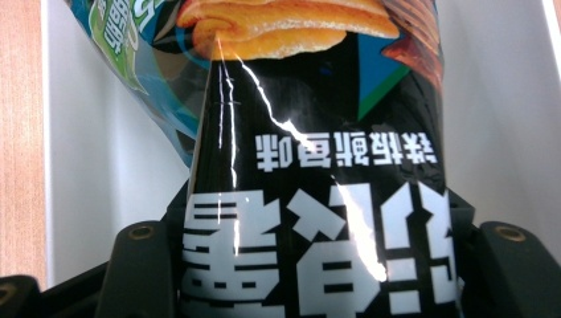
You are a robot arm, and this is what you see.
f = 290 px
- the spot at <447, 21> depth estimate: 14.8 cm
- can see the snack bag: yes
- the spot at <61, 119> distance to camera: 13.2 cm
